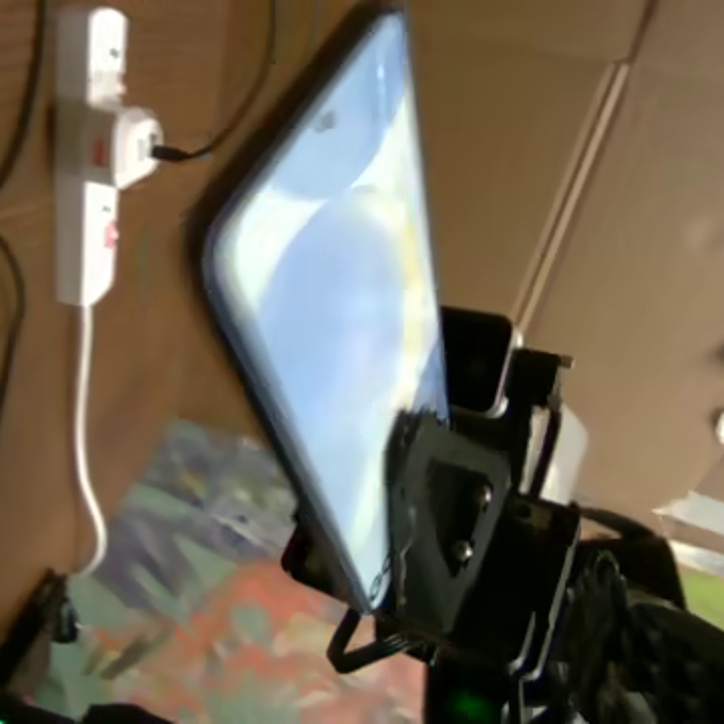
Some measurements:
Query: where's the phone at column 318, row 254 from the tool tip, lateral vertical and depth
Measure in centimeters.
Result: Shift 0.7 cm right, 4.2 cm up and 3.0 cm forward.
